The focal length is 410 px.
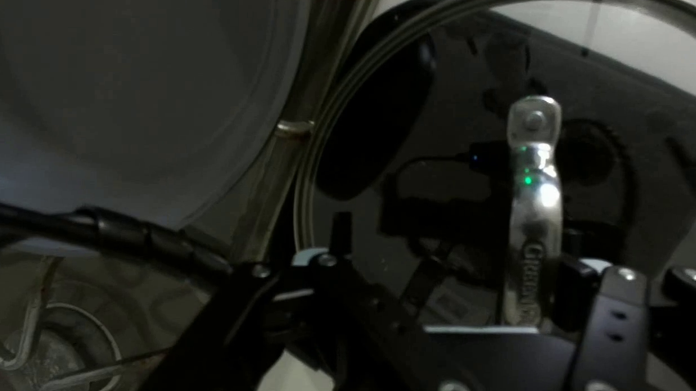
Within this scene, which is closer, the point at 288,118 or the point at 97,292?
the point at 288,118

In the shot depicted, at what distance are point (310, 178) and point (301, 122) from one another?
0.028 metres

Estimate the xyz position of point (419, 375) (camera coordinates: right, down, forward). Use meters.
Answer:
(0.012, 0.031, 0.072)

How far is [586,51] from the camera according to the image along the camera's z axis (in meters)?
0.174

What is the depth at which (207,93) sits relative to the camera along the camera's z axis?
178 mm

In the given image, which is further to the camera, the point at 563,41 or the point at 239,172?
the point at 563,41

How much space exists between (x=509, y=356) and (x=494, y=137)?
123mm

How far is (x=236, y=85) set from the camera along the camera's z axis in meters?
0.173

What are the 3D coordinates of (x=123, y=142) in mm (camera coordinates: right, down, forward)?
(-105, -25, 194)

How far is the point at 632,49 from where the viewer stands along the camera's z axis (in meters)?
0.172

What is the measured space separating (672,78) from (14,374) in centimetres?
40.5

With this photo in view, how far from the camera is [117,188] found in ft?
0.627

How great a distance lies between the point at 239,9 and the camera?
167mm

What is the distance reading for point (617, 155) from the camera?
0.601ft

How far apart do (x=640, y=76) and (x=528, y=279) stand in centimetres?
10.7

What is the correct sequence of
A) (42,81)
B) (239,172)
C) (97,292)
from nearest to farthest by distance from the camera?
1. (239,172)
2. (42,81)
3. (97,292)

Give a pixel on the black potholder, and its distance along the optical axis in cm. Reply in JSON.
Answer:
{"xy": [634, 98], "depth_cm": 17.6}

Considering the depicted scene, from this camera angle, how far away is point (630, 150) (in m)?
0.182
